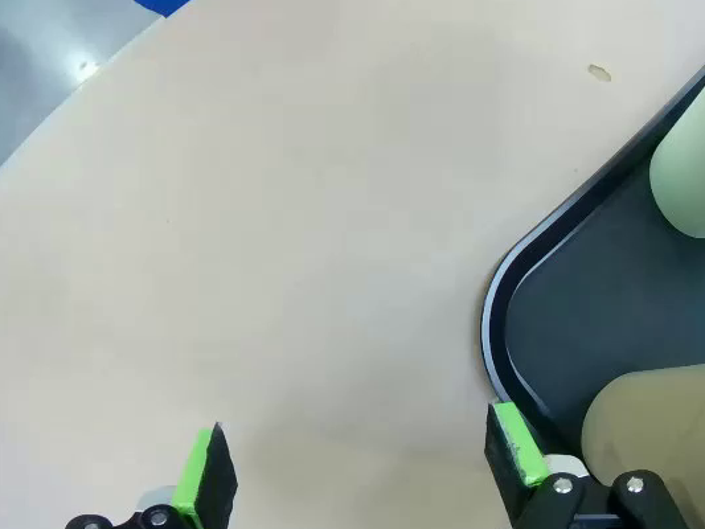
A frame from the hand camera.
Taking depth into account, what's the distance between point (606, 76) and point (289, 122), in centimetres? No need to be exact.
20cm.
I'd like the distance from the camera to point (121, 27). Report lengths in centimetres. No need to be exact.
148cm.
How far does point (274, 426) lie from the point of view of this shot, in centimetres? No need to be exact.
24cm.
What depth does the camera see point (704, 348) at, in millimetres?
214mm.
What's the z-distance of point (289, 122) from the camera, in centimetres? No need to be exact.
27cm.
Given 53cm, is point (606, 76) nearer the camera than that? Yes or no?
Yes.
